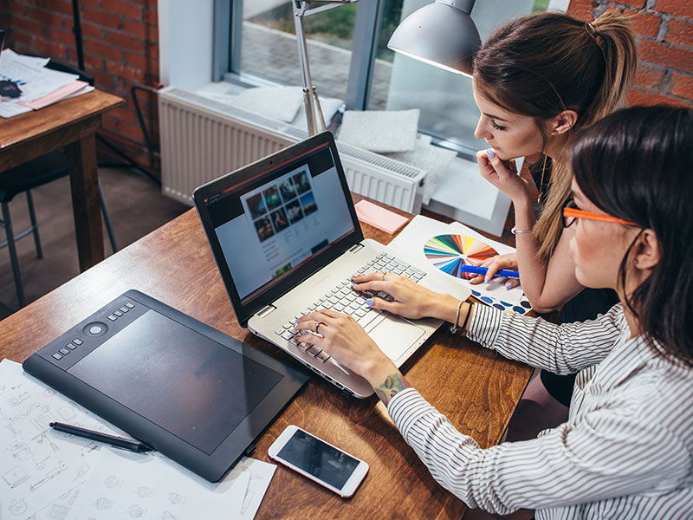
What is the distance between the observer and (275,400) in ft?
3.00

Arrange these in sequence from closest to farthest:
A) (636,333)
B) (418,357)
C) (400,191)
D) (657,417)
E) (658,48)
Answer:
1. (657,417)
2. (636,333)
3. (418,357)
4. (658,48)
5. (400,191)

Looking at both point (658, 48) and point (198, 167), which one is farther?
point (198, 167)

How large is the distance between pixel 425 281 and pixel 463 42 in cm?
48

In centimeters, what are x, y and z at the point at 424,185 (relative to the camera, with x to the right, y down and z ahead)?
(29, -28, 218)

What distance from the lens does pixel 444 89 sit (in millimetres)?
2395

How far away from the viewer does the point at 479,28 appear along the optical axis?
217 cm

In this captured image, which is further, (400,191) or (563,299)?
(400,191)

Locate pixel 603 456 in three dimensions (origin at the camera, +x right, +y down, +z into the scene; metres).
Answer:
(0.31, 0.24, 0.70)

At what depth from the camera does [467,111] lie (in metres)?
2.40

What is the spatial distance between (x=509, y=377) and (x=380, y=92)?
1.77m

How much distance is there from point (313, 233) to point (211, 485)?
1.75ft

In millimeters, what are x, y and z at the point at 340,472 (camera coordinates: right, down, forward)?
(-8, 302, 828)

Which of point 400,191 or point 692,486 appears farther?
point 400,191

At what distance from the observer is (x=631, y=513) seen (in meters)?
0.74

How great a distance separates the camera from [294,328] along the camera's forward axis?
103cm

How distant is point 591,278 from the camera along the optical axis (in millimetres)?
836

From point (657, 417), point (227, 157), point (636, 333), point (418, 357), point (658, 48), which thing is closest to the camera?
point (657, 417)

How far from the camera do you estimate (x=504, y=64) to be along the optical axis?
113cm

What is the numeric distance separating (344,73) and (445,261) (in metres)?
1.55

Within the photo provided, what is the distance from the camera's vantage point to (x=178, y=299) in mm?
1112

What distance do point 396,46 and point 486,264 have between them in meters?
0.52

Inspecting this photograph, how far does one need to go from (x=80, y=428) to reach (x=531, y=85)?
98 centimetres
